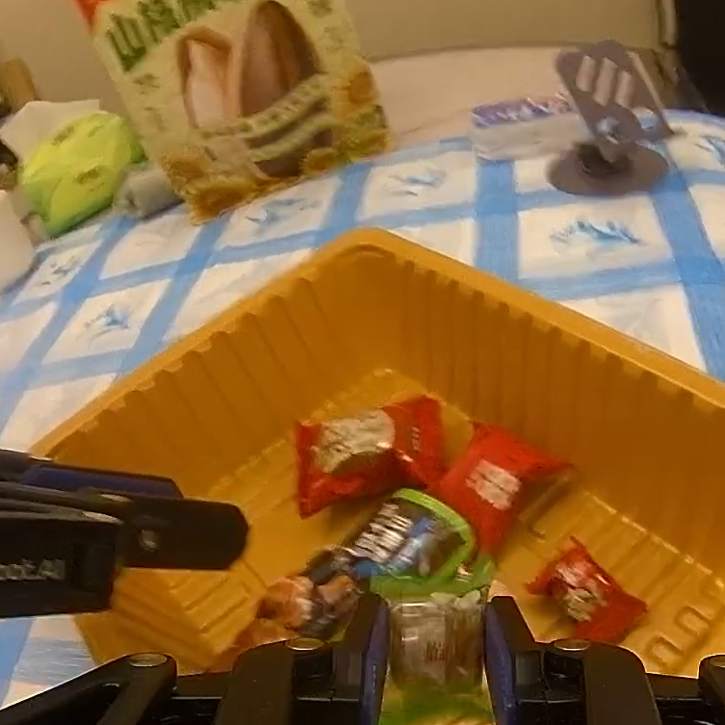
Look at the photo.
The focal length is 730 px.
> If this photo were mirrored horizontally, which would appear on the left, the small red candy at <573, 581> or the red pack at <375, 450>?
The small red candy.
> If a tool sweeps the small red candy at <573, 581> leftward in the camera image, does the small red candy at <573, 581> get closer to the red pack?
Yes.
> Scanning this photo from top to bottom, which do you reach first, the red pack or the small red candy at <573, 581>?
The red pack.
